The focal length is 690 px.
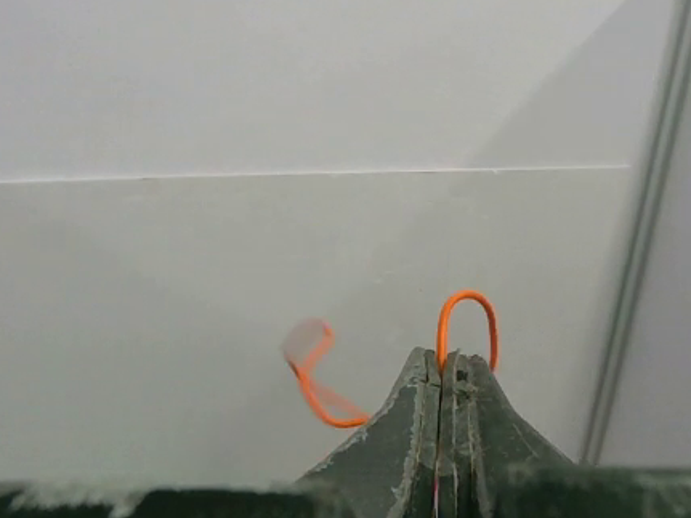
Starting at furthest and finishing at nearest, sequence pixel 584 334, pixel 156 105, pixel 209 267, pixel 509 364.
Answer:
pixel 584 334, pixel 509 364, pixel 209 267, pixel 156 105

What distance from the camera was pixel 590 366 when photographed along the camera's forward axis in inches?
41.71

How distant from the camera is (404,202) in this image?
2.524ft

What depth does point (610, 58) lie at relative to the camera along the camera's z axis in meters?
0.863

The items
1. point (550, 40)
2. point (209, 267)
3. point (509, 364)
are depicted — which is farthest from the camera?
point (509, 364)

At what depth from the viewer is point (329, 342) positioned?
777 mm

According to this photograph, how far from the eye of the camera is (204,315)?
69.2 centimetres

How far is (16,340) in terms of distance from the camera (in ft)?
2.015

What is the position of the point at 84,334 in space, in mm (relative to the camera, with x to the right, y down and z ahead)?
(-221, 66, 640)

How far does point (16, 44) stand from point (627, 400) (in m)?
0.934

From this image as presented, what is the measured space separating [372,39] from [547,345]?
1.728 ft

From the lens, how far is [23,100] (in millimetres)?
559

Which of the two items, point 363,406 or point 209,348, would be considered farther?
point 363,406

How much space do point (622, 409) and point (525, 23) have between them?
64.0cm

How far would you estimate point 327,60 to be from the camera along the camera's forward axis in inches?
26.30

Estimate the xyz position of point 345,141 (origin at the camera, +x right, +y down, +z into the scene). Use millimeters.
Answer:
(3, -117, 708)

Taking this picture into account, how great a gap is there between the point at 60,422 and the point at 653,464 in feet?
2.756

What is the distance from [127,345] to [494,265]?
1.452ft

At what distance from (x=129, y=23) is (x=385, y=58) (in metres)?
0.241

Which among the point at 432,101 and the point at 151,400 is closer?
the point at 151,400

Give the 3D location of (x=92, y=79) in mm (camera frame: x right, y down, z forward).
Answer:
(-191, -138, 577)

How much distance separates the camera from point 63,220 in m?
0.602

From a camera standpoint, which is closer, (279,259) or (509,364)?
(279,259)
